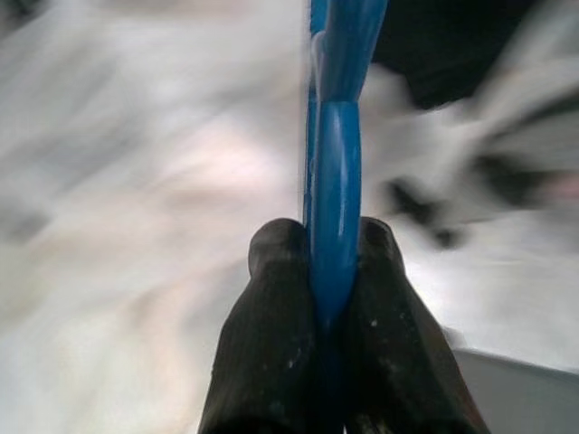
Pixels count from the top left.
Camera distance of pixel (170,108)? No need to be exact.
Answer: 30 inches
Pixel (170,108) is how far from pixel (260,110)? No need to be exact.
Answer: 7 inches
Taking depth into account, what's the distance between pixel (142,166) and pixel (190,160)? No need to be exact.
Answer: 4 inches
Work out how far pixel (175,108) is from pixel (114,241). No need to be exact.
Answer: 12 inches
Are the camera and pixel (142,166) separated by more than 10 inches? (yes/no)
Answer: yes
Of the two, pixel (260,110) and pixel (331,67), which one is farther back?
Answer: pixel (260,110)
